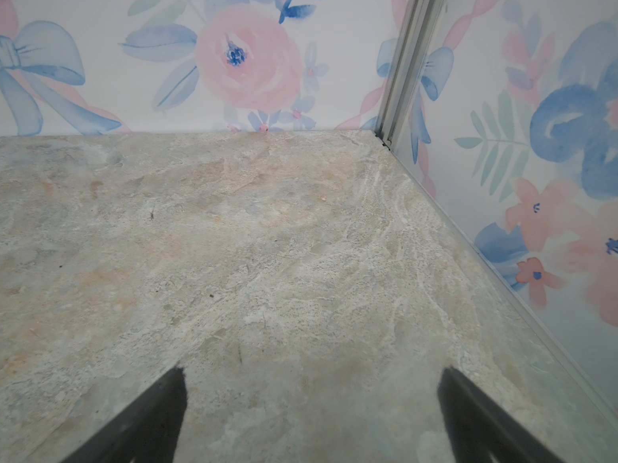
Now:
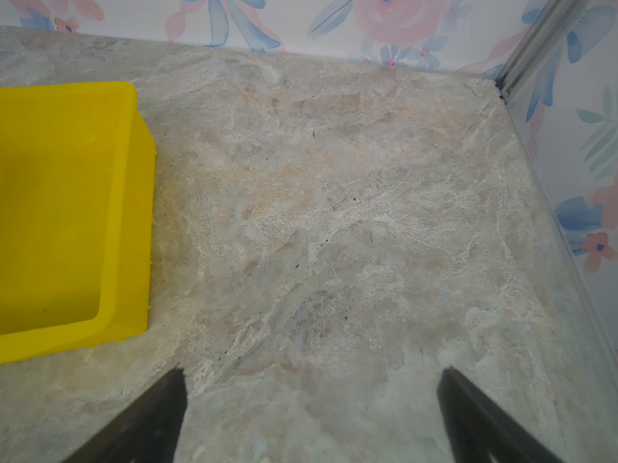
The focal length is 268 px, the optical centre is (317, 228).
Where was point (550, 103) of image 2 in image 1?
[429, 141]
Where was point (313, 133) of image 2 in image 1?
[152, 215]
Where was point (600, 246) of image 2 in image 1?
[537, 274]
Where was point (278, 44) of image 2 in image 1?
[118, 124]
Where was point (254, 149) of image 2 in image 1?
[39, 256]
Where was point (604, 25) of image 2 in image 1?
[447, 63]
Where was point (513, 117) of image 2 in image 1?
[401, 161]
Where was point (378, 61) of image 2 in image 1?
[249, 128]
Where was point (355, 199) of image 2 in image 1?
[213, 296]
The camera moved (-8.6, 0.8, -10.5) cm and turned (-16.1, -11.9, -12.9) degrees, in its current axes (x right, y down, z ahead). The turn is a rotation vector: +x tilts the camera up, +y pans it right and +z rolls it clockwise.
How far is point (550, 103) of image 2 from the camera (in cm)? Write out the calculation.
Same point in image 1: (429, 141)
Lens distortion: small, but non-square pixels can throw off triangulation
Depth by eye ≈ 42.4 cm
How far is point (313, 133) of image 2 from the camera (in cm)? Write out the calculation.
Same point in image 1: (152, 215)
Lens distortion: small
Without the rotation = (152, 215) rotated by (16.1, 11.9, 12.9) degrees = (227, 112)
Disparity in x = 227 − 313 = -86 px
Pixels from centre = 227 − 317 = -90 px
Depth = (focal length × move right − pixels from centre × move ahead) / disparity = (268 × (-8.6) − (-90) × (-10.5)) / (-86) = (-2304.8 − 945) / (-86) = -3249.8 / (-86) = 37.8 cm
